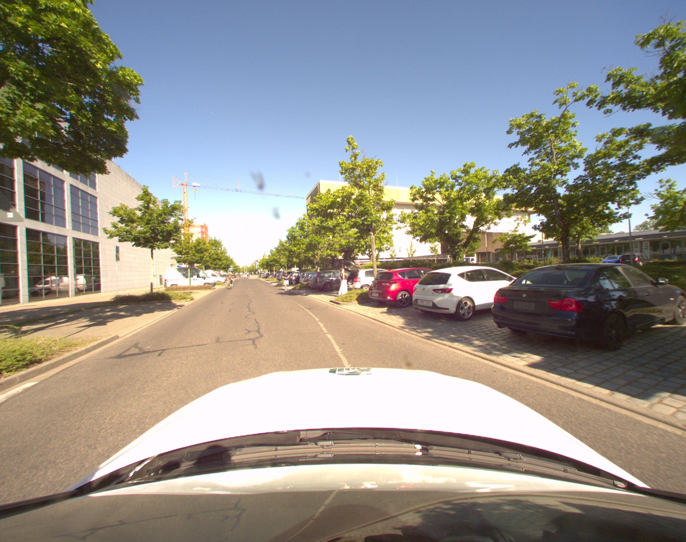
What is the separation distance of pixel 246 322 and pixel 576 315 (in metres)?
8.08

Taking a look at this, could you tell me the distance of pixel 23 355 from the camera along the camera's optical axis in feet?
14.9

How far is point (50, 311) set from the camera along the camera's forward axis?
44.2 ft

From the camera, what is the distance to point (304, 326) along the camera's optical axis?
7.41 meters

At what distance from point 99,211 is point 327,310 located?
32.3 meters

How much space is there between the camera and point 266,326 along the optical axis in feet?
25.2

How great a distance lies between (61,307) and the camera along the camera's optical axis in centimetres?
1543

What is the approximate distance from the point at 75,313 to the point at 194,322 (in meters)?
8.65

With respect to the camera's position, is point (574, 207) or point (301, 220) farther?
point (301, 220)

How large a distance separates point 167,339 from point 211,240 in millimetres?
45046

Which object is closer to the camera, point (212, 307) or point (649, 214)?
point (212, 307)

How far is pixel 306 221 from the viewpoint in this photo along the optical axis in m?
23.9

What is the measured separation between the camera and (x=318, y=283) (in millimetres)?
18625

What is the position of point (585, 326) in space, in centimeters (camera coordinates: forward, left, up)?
(414, -390, -88)

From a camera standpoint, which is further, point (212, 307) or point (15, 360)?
point (212, 307)

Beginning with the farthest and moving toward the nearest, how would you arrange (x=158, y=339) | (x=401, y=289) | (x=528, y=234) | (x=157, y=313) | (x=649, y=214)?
(x=528, y=234), (x=649, y=214), (x=157, y=313), (x=401, y=289), (x=158, y=339)

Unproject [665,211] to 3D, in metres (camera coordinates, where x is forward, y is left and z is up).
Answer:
(20.68, -26.13, 4.76)

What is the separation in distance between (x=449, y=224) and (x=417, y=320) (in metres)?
14.2

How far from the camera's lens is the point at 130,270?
35.2m

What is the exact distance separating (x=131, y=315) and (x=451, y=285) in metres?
13.3

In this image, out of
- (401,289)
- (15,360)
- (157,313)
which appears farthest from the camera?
(157,313)

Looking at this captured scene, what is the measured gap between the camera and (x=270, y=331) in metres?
7.04

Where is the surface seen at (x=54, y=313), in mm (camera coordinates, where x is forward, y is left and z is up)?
(12520, 13632, -1981)
